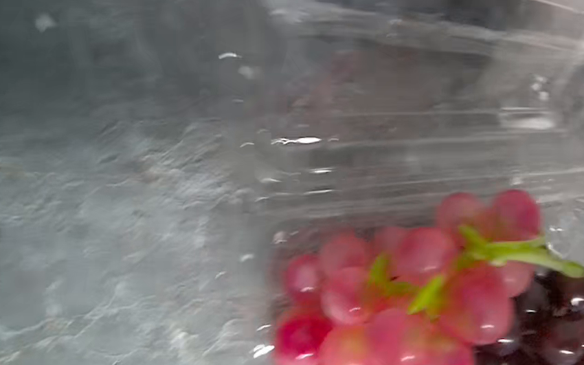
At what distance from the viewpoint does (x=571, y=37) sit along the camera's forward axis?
0.26 meters

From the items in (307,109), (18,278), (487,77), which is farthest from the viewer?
(487,77)

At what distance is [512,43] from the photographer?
0.807 ft

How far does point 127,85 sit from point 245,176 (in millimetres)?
54

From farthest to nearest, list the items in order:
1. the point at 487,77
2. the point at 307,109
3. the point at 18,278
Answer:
the point at 487,77
the point at 307,109
the point at 18,278

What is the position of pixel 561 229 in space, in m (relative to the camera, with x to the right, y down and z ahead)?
(0.160, 0.026, 0.246)

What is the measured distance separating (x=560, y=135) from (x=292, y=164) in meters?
0.16

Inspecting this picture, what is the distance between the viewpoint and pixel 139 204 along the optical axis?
200 mm

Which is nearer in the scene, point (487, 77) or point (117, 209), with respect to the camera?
point (117, 209)

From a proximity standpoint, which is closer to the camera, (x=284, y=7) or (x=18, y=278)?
(x=18, y=278)

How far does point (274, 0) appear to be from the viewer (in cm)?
21.8

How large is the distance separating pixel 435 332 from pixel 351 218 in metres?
0.09

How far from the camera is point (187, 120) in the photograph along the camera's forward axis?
0.21m

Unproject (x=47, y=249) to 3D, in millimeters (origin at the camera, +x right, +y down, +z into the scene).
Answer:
(-87, 24, 193)

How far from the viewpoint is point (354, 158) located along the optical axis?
0.22 metres

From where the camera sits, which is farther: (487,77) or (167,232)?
(487,77)

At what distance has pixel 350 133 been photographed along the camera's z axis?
0.22 meters

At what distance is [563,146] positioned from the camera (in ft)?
0.82

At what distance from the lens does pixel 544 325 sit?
16.2cm

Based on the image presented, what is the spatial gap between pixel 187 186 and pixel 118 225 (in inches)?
1.13

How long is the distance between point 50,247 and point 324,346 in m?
0.11

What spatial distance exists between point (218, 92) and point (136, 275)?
7.7 centimetres

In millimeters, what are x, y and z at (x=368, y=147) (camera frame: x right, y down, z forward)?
(38, -16, 223)
